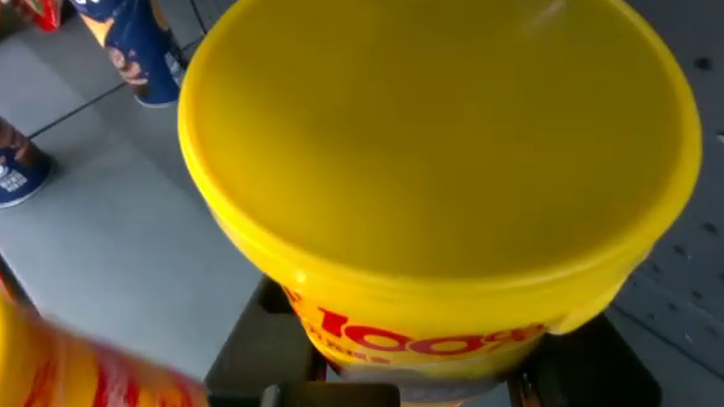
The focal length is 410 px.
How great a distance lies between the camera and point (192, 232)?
34.4 centimetres

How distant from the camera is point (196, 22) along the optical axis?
0.508 metres

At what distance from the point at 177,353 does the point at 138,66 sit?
0.260 m

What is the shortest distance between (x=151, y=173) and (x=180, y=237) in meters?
0.083

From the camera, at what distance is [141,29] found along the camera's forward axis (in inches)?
13.95

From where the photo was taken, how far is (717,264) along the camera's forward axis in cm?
21.5

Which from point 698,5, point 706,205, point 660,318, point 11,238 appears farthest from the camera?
point 11,238

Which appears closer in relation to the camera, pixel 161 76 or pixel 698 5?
pixel 698 5

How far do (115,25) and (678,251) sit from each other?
0.442 m

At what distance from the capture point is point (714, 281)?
0.223 m

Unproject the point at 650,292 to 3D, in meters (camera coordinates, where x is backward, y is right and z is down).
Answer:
(-0.259, 0.189, 0.058)

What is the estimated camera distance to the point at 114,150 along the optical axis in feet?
1.312

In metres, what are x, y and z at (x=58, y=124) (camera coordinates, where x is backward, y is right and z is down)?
(-0.424, -0.311, -0.081)

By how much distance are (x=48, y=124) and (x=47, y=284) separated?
0.644ft

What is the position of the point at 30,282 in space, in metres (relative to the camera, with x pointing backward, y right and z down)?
(-0.322, -0.258, 0.062)

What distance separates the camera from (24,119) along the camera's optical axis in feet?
1.421

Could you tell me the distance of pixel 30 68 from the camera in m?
0.484

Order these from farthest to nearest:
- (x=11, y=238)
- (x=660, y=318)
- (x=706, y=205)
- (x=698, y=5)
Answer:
(x=11, y=238) → (x=660, y=318) → (x=706, y=205) → (x=698, y=5)

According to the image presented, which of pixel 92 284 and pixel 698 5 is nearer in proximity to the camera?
pixel 698 5

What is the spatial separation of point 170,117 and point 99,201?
11.1 cm

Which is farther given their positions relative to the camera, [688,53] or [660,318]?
[660,318]

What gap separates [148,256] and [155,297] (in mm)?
39

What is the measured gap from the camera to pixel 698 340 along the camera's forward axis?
255 mm
